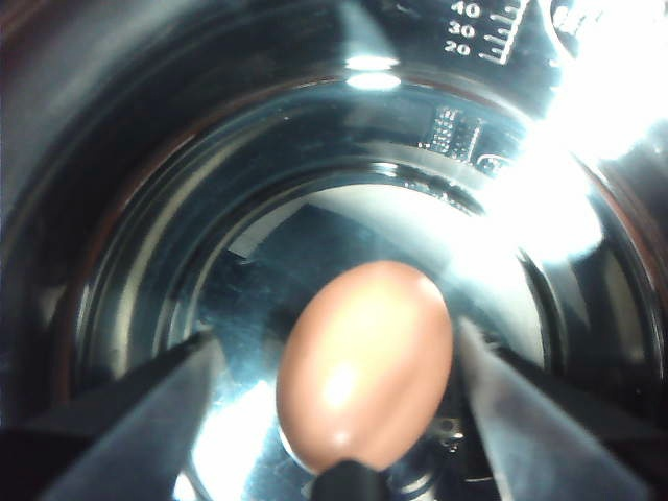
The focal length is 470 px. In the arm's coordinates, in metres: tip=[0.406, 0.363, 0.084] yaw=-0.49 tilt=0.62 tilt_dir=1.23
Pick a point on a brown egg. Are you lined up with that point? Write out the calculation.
Brown egg: pixel (366, 364)
Where the gripper would land, going straight down: (341, 339)
Error right in the picture ≈ 0.008 m
Error up in the picture ≈ -0.007 m
Picture right, in the arm's axes = (cos(yaw), sin(yaw)) = (cos(-0.49), sin(-0.49)) = (0.882, -0.471)
Picture up, in the arm's axes = (-sin(yaw), cos(yaw)) = (0.471, 0.882)
Move = error right × picture right + error up × picture up = 0.008 × (0.882, -0.471) + (-0.007) × (0.471, 0.882) = (0.004, -0.010) m
Goal = tip + move = (0.406, 0.363) + (0.004, -0.010) = (0.410, 0.353) m
Distance to move = √(0.004² + (-0.010)²) = 0.011 m
Lined up (within 0.02 m)? 0.011 < 0.02, so yes
